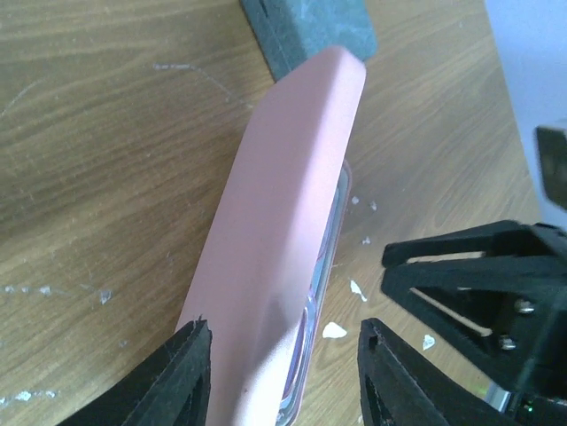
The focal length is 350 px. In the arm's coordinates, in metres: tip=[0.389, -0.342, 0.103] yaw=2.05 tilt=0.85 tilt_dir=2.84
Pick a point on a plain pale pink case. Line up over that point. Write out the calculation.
Plain pale pink case: pixel (251, 283)
Where the gripper would land: (284, 341)
Offset right in the image: about -0.003 m
Offset up in the image: about 0.015 m
Image right, in the arm's axes = (cos(yaw), sin(yaw)) = (cos(2.05), sin(2.05)) = (-0.461, 0.887)
Image up, in the arm's axes = (-sin(yaw), cos(yaw)) = (-0.887, -0.461)
Move = offset right * image right + offset up * image up = -0.003 * (-0.461, 0.887) + 0.015 * (-0.887, -0.461) = (-0.012, -0.010) m
New position = tip + move = (0.389, -0.342) + (-0.012, -0.010) = (0.377, -0.352) m
Distance to move = sqrt((-0.012)^2 + (-0.010)^2) = 0.016 m
Lined up before the move (within 0.02 m)? 0.016 < 0.02, so yes
